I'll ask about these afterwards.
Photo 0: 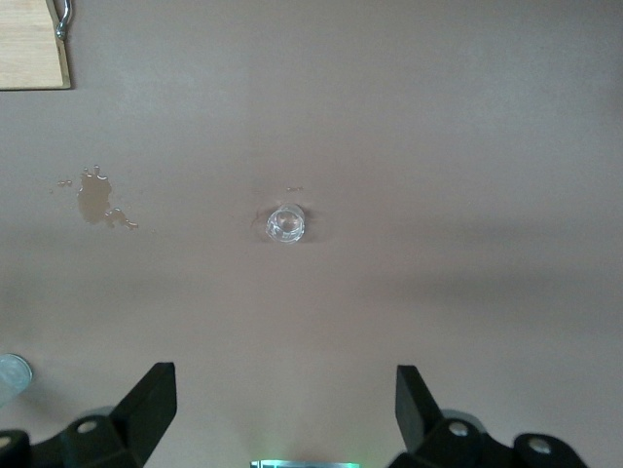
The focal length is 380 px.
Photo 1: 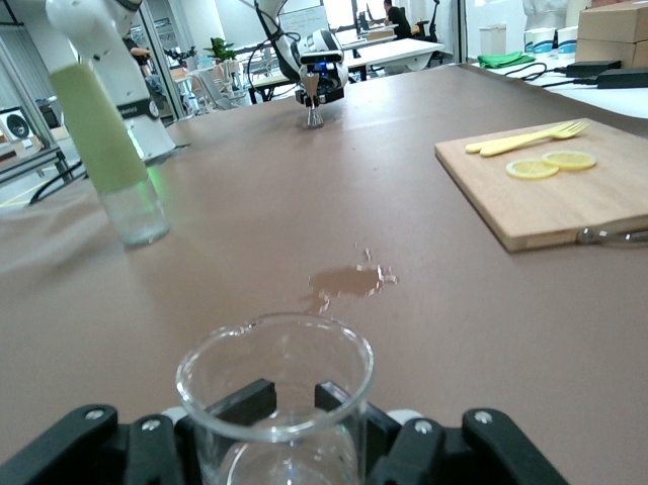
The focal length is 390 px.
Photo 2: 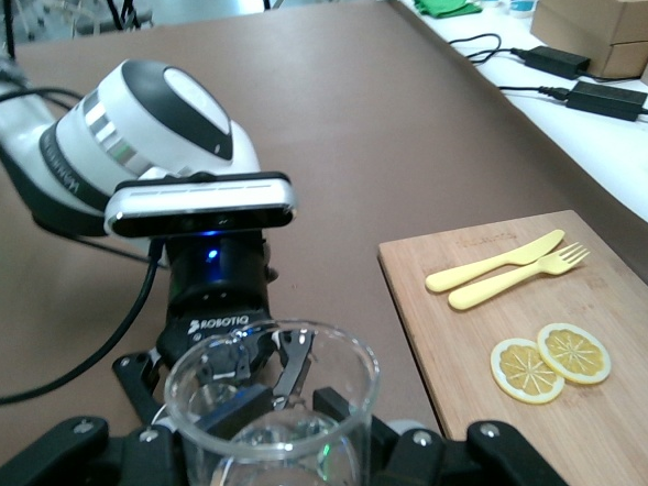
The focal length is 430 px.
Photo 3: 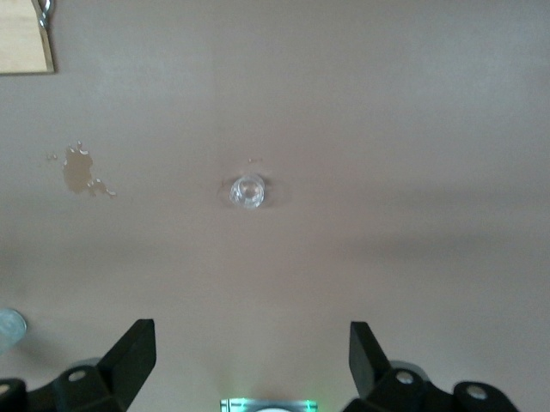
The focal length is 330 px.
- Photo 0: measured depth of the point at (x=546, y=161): 20.7 inches.
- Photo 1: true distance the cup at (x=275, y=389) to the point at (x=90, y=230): 24.4 inches.
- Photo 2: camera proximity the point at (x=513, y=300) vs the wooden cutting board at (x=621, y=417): The wooden cutting board at (x=621, y=417).
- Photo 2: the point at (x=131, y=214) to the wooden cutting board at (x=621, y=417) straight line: 14.9 inches.
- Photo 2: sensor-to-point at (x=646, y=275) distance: 16.9 inches.
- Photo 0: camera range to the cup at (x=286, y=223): 22.0 inches.
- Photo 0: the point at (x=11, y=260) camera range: 23.1 inches.
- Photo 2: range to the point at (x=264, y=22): 45.9 inches.
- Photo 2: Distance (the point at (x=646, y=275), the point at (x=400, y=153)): 13.6 inches.
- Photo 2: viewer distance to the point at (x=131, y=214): 9.7 inches.
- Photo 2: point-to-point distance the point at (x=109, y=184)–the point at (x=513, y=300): 14.4 inches.
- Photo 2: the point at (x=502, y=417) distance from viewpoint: 13.0 inches.
